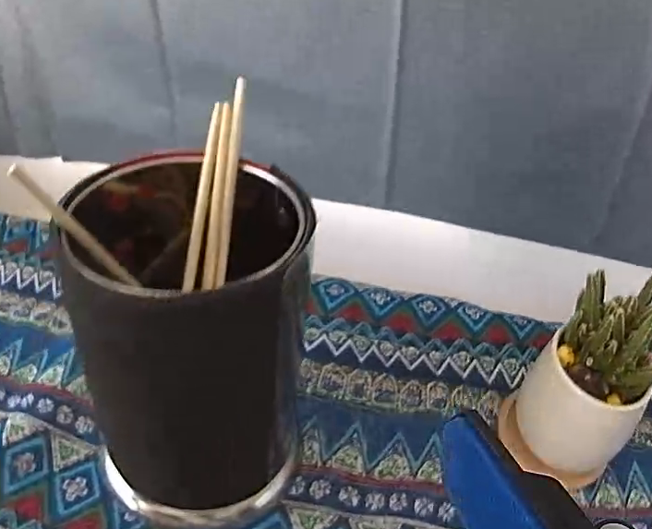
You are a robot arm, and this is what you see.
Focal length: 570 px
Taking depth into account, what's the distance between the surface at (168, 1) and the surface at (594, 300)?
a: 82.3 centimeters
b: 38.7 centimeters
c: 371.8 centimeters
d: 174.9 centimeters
b
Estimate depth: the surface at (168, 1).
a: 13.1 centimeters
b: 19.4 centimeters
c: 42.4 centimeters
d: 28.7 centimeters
c
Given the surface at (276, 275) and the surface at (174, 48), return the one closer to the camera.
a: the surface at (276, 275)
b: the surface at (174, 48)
a
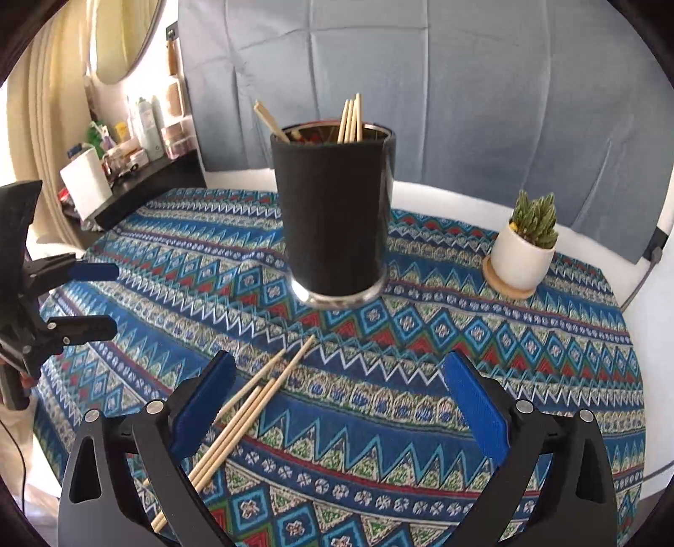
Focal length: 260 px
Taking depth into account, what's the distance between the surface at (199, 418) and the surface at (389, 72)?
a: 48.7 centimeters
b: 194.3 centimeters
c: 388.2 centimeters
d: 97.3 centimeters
a
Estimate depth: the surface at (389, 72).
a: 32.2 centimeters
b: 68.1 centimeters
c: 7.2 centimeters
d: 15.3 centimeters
a
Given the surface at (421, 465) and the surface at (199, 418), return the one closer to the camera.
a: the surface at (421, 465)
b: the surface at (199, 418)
b
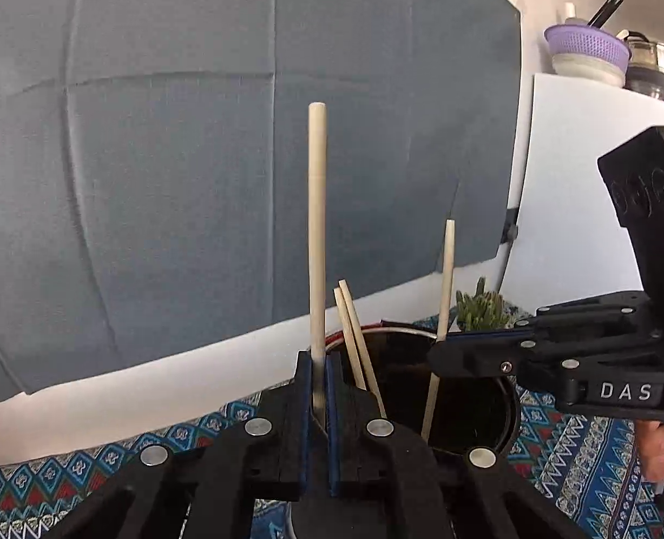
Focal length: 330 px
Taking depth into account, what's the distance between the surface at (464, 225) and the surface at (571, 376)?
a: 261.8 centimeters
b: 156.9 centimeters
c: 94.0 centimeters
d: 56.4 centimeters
d
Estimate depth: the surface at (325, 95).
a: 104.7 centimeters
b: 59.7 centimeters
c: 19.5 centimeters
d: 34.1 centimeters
d
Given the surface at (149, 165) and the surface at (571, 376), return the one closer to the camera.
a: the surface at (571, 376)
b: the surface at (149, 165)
a
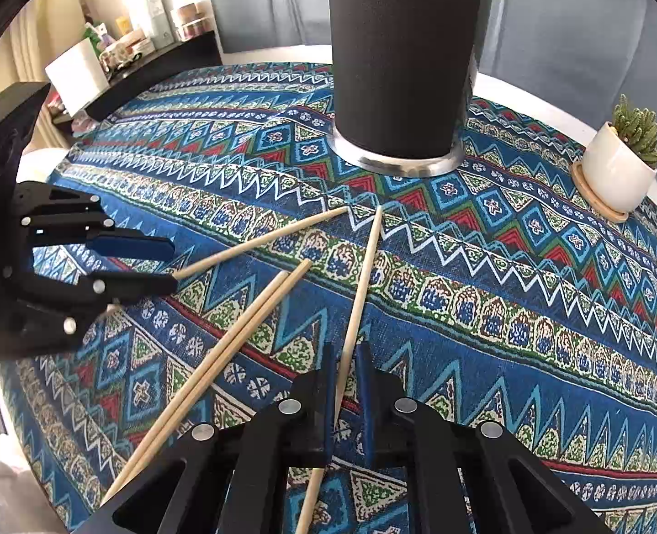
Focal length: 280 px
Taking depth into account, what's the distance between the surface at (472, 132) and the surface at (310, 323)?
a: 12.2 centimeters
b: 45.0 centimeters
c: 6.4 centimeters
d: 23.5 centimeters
d
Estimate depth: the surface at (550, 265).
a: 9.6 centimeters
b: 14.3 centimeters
b
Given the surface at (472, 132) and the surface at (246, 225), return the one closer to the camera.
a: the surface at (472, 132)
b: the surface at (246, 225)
b
